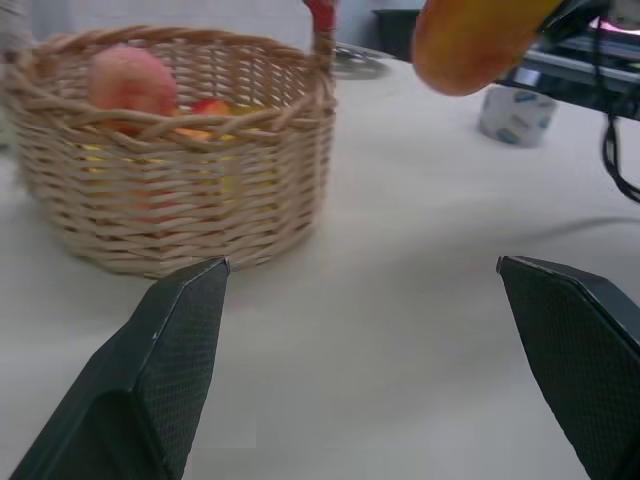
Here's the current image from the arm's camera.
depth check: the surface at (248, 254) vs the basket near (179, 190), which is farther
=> The farther one is the surface at (248, 254).
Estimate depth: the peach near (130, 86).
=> 26.6 cm.
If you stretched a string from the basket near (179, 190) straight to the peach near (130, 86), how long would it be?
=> Somewhere around 12.2 cm.
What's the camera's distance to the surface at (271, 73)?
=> Approximately 31.7 cm.
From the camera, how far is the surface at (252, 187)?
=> Roughly 21.2 cm.
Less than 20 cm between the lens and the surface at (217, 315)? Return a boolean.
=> true
